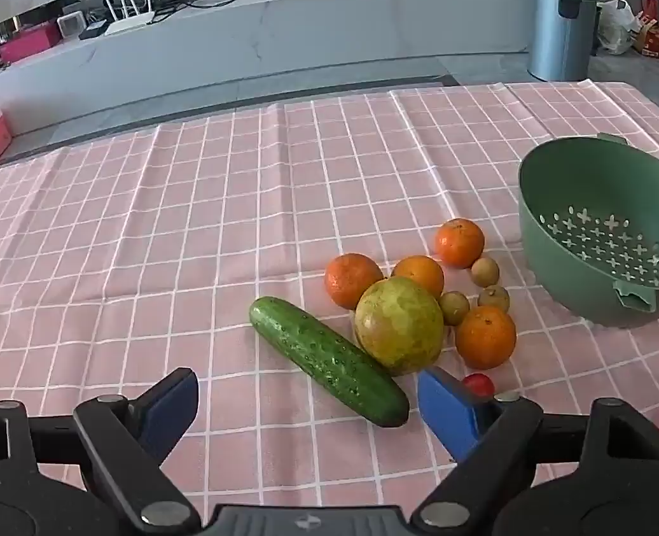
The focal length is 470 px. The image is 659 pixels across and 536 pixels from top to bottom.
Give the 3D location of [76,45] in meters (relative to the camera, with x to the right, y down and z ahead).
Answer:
(-0.990, -0.880, 1.536)

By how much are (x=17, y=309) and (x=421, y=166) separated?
1.549 ft

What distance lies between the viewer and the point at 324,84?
1639mm

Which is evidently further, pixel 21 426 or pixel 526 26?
pixel 526 26

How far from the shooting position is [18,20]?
1.60 m

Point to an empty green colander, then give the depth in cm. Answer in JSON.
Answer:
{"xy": [617, 236], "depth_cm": 42.2}

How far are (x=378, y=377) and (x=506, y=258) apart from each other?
0.19 m

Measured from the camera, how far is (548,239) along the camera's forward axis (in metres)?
0.32

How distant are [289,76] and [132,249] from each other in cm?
144.4

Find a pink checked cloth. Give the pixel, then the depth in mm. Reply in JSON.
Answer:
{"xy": [178, 220], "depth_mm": 497}

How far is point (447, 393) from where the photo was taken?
0.382ft

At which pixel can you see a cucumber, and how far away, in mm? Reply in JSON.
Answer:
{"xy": [327, 360], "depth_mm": 319}

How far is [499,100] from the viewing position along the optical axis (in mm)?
629

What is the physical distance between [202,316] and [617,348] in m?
0.35

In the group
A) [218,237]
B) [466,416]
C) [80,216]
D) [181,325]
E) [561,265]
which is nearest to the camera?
[466,416]

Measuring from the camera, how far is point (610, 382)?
31.7 centimetres

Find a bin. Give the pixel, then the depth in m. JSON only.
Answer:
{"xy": [563, 26], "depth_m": 1.368}

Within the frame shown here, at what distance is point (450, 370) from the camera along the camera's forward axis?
342mm

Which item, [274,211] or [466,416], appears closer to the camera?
[466,416]

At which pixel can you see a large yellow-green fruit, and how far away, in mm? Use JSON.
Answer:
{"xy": [399, 325], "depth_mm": 310}

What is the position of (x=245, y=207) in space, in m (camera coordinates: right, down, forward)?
(-0.089, -0.064, 0.501)

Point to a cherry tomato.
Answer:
[478,384]

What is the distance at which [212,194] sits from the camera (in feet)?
1.72
